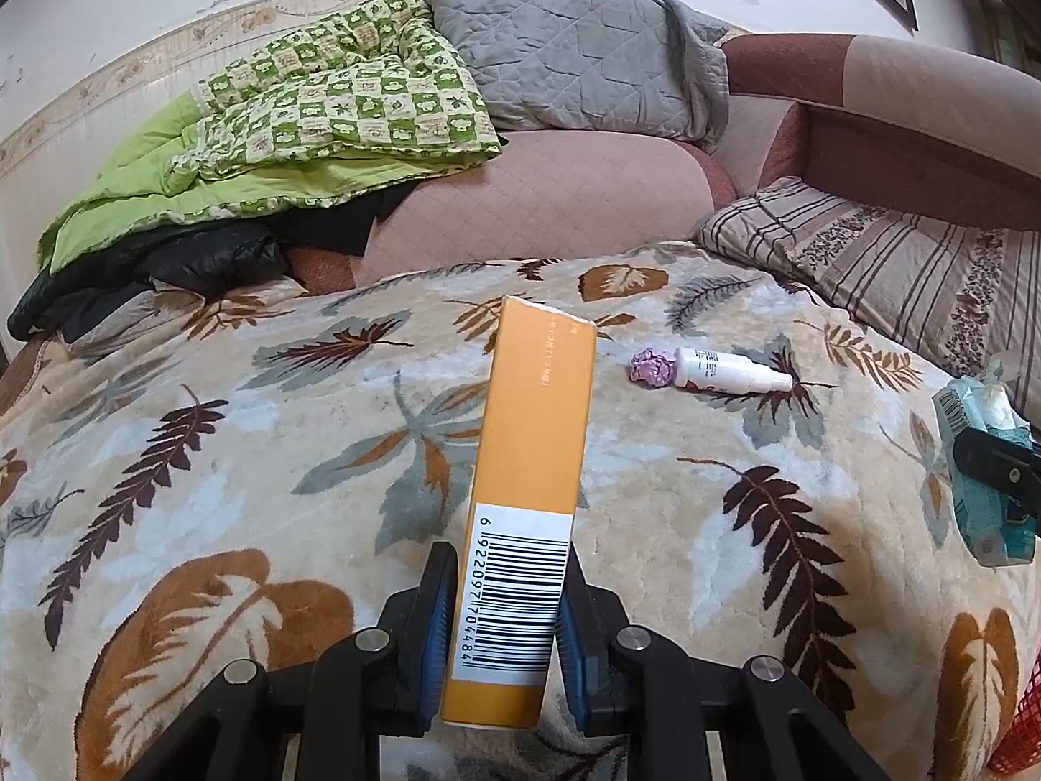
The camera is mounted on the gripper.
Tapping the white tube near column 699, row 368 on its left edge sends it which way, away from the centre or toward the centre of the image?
away from the centre
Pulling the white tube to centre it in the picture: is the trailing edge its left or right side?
right
